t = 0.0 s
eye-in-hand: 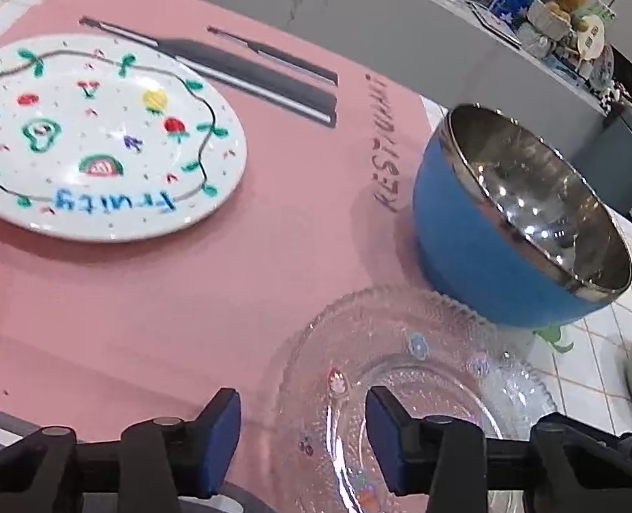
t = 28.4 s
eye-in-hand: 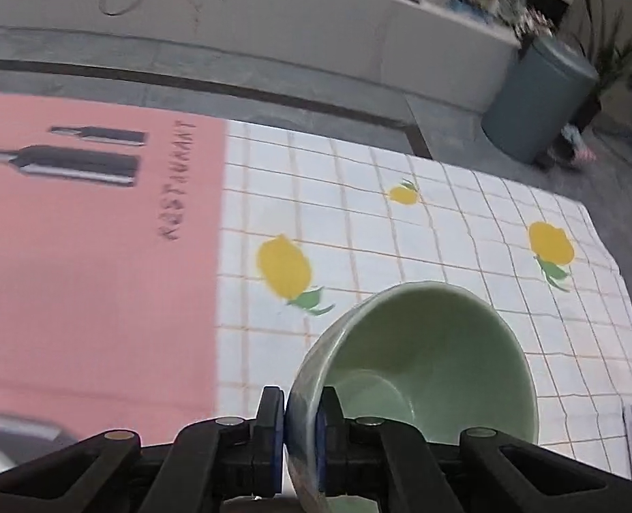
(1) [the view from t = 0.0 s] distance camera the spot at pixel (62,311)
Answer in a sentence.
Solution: The camera is separated from the spot at pixel (62,311) by 6.0 inches.
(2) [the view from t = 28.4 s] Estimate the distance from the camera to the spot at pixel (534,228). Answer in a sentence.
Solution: The distance from the camera to the spot at pixel (534,228) is 22.6 inches.
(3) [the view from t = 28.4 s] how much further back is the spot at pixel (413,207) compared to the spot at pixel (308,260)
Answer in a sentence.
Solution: The depth gap between the spot at pixel (308,260) and the farther spot at pixel (413,207) is 3.6 inches.
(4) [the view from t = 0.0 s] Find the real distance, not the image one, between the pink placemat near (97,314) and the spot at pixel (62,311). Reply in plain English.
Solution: Straight-line distance, the pink placemat near (97,314) to the spot at pixel (62,311): 0.5 inches.
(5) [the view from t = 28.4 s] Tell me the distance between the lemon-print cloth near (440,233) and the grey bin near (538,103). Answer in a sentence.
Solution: From the lemon-print cloth near (440,233) to the grey bin near (538,103) it is 43.9 inches.
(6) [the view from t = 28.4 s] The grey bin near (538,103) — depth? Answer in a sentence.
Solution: The grey bin near (538,103) has a depth from the camera of 54.1 inches.
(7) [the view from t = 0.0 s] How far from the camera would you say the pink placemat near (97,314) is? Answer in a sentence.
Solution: Along the camera's viewing axis, the pink placemat near (97,314) is 6.3 inches out.
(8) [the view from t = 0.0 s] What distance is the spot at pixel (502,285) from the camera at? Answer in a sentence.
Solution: The range from the camera to the spot at pixel (502,285) is 7.9 inches.
